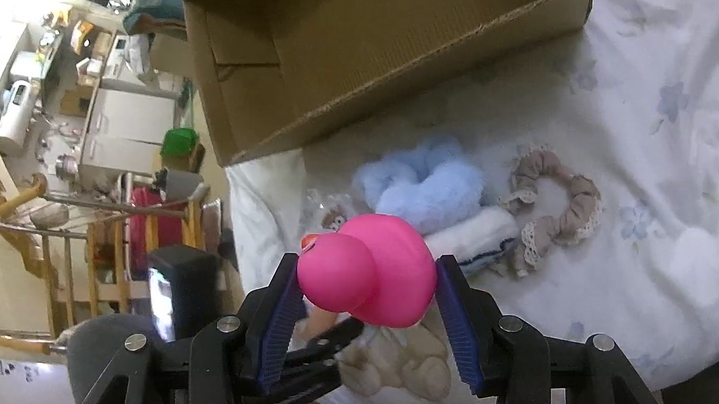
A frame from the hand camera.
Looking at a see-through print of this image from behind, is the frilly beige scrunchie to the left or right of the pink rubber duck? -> left
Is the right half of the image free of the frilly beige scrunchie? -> no
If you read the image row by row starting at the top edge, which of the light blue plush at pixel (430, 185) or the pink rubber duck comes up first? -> the light blue plush
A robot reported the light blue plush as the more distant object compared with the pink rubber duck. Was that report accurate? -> yes
